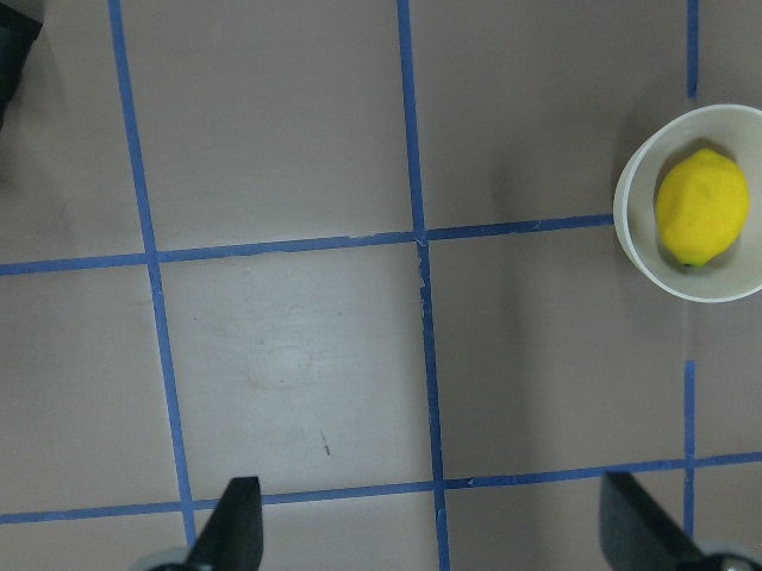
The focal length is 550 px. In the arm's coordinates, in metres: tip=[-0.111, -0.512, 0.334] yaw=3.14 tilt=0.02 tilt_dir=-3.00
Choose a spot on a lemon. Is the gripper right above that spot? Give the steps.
Lemon: at (703, 199)
Where the gripper would land: (393, 310)
Gap right in the picture ≈ 0.241 m
Gap up in the picture ≈ 0.091 m
Picture right, in the arm's axes = (cos(yaw), sin(yaw)) = (cos(3.14), sin(3.14)) = (-1.000, 0.002)
Picture up, in the arm's axes = (-sin(yaw), cos(yaw)) = (-0.002, -1.000)
Move = gap right × picture right + gap up × picture up = 0.241 × (-1.000, 0.002) + 0.091 × (-0.002, -1.000) = (-0.241, -0.091) m
Target = tip + move = (-0.111, -0.512) + (-0.241, -0.091) = (-0.352, -0.603) m
Length of the move = √((-0.241)² + (-0.091)²) = 0.258 m
Lined up (within 0.02 m)? 0.258 ≥ 0.02, so no
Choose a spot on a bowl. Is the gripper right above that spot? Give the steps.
Bowl: at (729, 130)
Where the gripper would land: (393, 310)
Gap right in the picture ≈ 0.271 m
Gap up in the picture ≈ 0.146 m
Picture right, in the arm's axes = (cos(yaw), sin(yaw)) = (cos(3.14), sin(3.14)) = (-1.000, 0.002)
Picture up, in the arm's axes = (-sin(yaw), cos(yaw)) = (-0.002, -1.000)
Move = gap right × picture right + gap up × picture up = 0.271 × (-1.000, 0.002) + 0.146 × (-0.002, -1.000) = (-0.271, -0.145) m
Target = tip + move = (-0.111, -0.512) + (-0.271, -0.145) = (-0.382, -0.657) m
Length of the move = √((-0.271)² + (-0.145)²) = 0.307 m
Lined up (within 0.02 m)? 0.307 ≥ 0.02, so no
